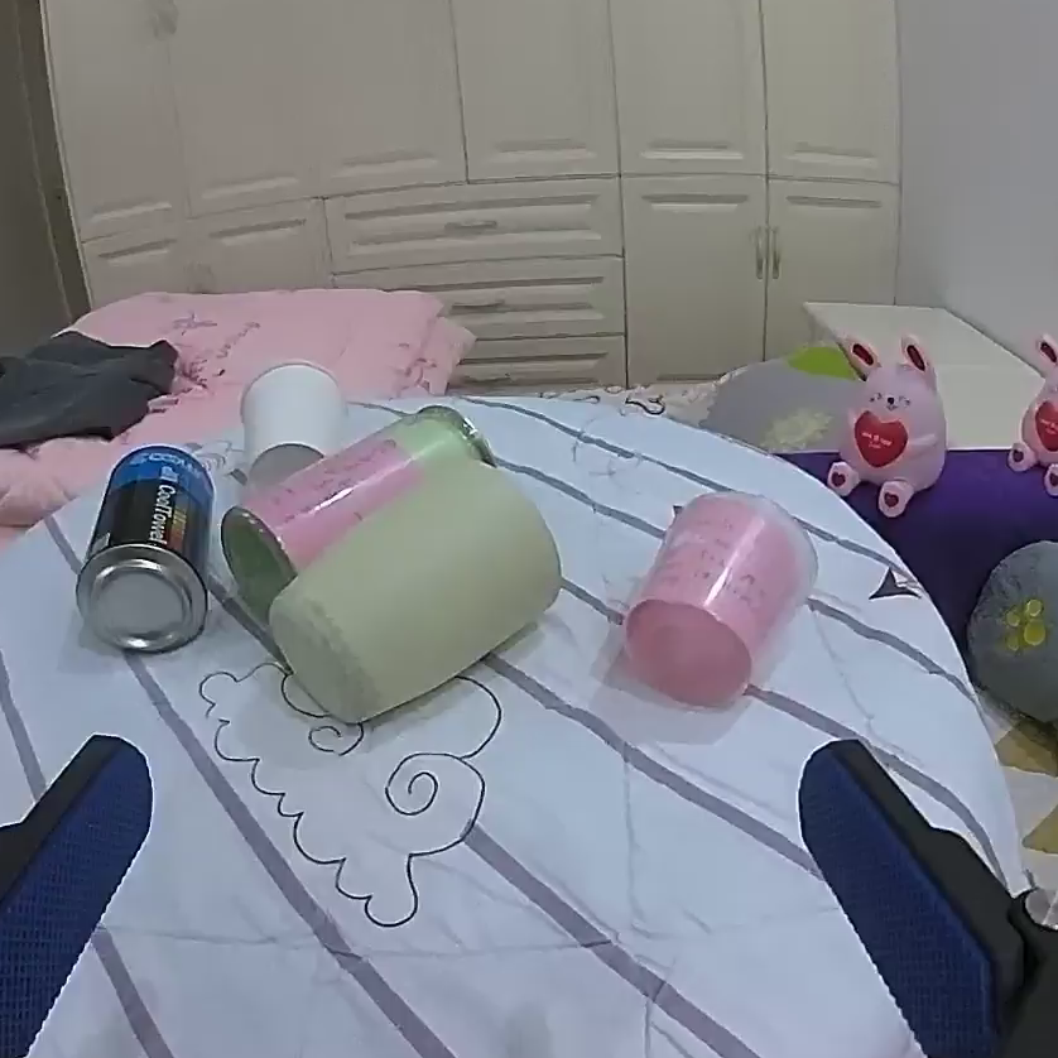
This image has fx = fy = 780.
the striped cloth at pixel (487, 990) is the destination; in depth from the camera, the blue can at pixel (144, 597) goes closer
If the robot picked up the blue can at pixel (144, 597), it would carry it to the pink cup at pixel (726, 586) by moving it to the right in the frame.
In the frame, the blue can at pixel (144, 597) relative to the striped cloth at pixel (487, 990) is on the left.
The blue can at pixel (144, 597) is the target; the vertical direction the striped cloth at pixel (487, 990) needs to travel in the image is up.
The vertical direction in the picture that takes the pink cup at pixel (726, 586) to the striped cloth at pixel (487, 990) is down.
